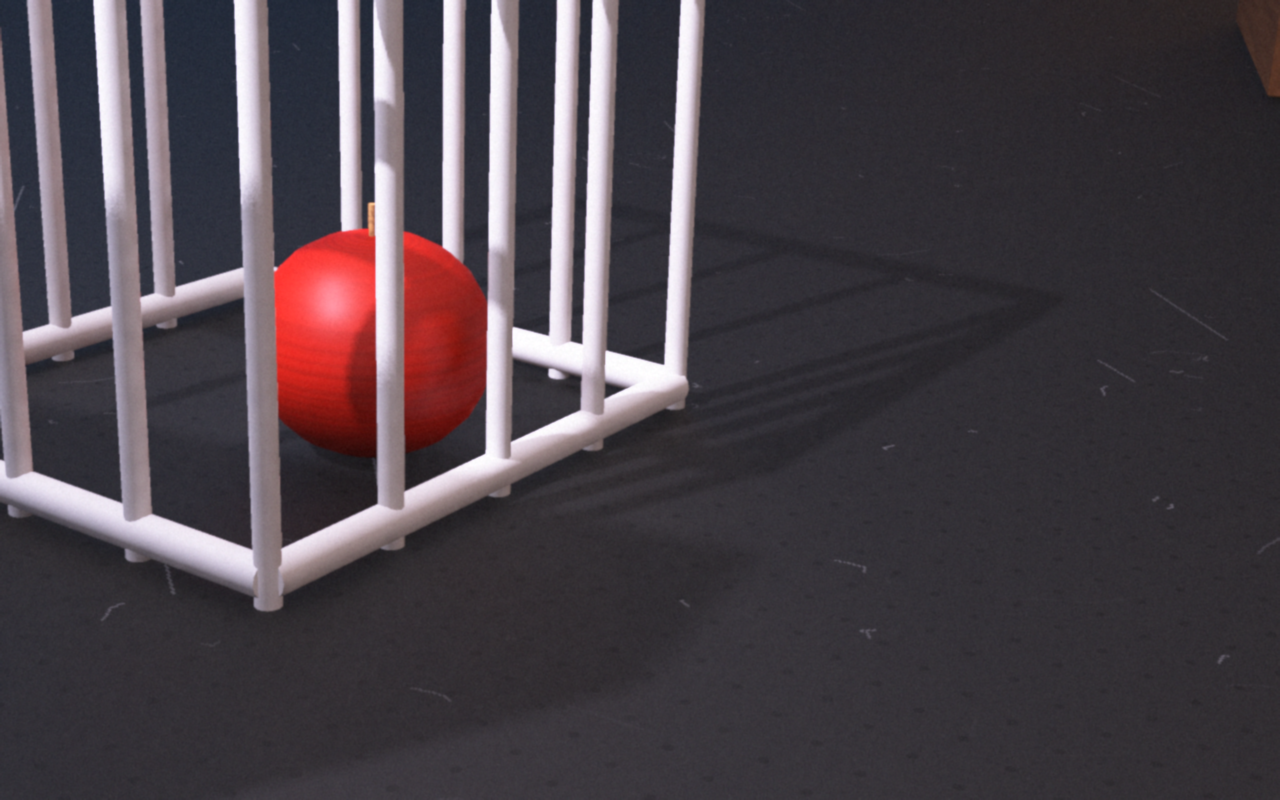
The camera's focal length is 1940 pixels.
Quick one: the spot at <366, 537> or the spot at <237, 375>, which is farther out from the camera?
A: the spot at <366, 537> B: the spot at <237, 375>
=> B
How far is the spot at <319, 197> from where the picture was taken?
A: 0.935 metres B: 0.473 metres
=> A
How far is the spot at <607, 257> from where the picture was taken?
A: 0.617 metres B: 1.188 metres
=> A
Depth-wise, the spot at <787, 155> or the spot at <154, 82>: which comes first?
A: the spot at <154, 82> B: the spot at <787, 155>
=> A
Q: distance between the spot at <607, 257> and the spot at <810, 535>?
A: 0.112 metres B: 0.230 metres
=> A
